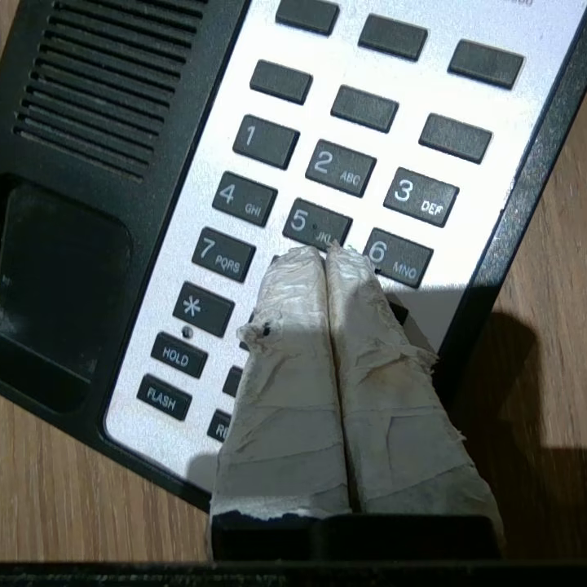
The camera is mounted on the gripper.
Give me the longest visible dimension of the keypad at (337, 168). I need it in millimeters. Leave out the unit.
14
